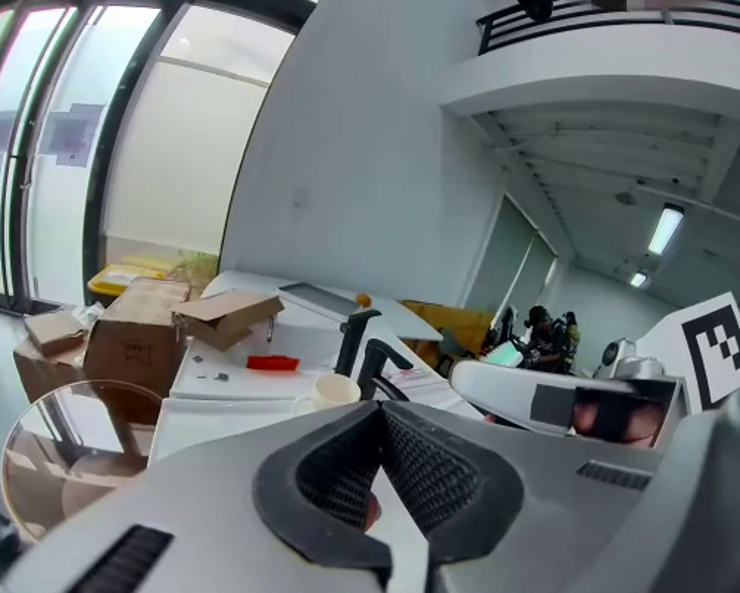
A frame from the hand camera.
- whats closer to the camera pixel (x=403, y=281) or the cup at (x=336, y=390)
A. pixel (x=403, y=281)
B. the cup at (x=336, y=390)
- B. the cup at (x=336, y=390)
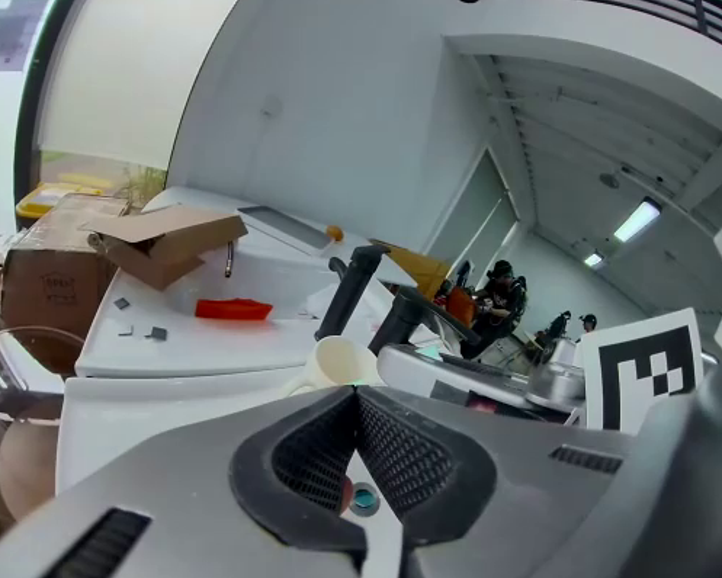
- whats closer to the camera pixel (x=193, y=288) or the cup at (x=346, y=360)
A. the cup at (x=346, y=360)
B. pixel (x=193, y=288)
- A. the cup at (x=346, y=360)
